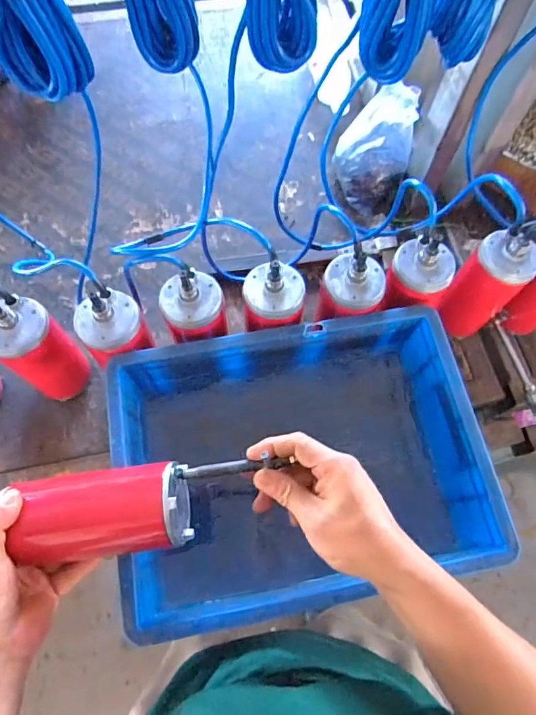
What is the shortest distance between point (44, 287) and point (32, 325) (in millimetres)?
234

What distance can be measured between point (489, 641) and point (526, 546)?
1168 millimetres

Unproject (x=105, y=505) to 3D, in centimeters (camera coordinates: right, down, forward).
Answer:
(-17.0, 15.4, 46.9)

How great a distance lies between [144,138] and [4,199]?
26.6 cm

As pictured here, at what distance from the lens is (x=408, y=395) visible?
609mm

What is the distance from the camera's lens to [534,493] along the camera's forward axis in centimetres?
132.1

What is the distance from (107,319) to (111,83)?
637 mm

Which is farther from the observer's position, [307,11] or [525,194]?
[525,194]

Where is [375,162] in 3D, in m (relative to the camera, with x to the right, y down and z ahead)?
(0.178, -0.321, 0.741)

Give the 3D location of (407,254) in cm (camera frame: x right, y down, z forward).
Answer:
(17.2, -12.7, 55.3)

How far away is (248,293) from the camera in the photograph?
0.535m

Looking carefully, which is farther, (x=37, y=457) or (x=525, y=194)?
(x=525, y=194)

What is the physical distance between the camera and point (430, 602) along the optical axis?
33.9 centimetres

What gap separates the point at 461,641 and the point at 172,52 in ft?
1.834

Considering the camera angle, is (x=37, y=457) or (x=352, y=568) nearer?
(x=352, y=568)

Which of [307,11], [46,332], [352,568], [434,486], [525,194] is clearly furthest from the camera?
[525,194]

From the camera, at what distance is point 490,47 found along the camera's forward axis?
0.512 metres

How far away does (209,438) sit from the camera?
0.654 metres

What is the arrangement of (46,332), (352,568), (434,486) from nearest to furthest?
(352,568) < (46,332) < (434,486)

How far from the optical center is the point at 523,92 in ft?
1.826

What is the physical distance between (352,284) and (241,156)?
0.424 metres

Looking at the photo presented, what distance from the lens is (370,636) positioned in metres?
0.554

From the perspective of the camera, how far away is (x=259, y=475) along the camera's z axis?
1.290 ft
